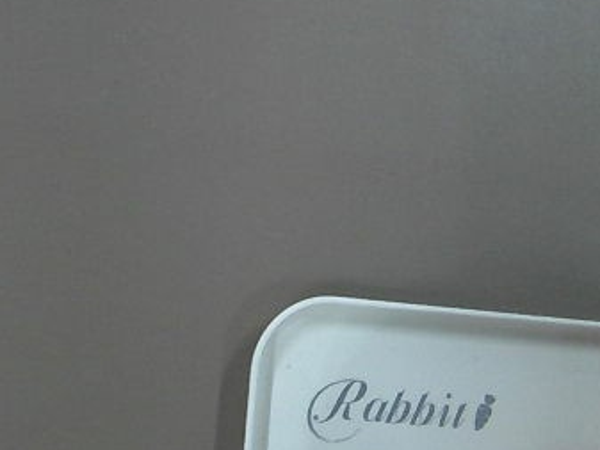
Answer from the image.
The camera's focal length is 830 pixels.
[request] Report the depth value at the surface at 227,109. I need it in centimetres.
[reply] 38.0 cm, roughly.
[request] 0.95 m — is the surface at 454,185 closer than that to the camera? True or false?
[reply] True.
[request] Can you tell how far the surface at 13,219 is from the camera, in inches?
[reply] I'd say 13.8 in.
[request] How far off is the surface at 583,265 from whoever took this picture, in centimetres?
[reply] 41.5 cm.
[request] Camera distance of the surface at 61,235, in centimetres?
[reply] 35.4 cm from the camera.
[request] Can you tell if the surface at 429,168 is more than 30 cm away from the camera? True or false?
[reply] True.
